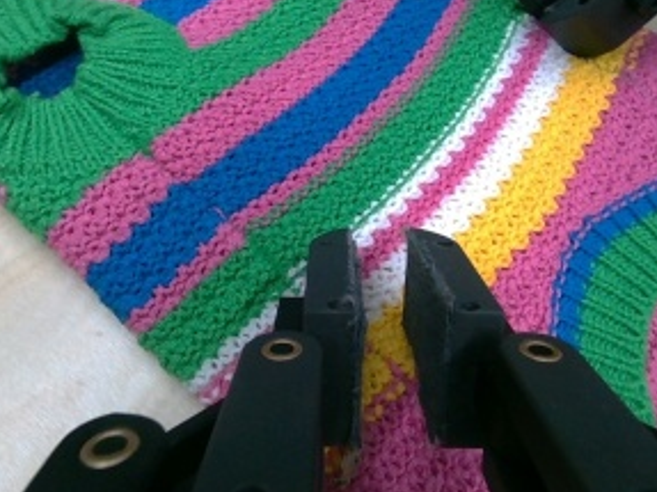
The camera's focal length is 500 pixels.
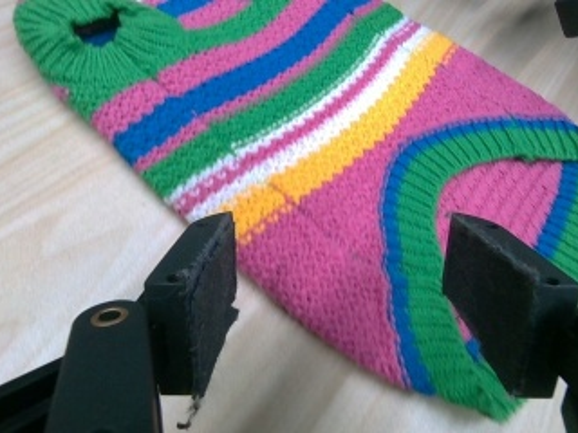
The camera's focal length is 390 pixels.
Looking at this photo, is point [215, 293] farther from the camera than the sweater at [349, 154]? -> No
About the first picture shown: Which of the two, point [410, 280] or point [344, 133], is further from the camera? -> point [344, 133]
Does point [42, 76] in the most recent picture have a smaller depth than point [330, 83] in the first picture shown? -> No
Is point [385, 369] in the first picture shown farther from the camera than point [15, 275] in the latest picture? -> No
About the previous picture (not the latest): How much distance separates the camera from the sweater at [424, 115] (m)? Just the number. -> 0.123
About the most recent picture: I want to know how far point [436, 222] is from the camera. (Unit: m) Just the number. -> 0.150
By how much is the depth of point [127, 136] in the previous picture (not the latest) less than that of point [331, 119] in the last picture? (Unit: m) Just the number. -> 0.055
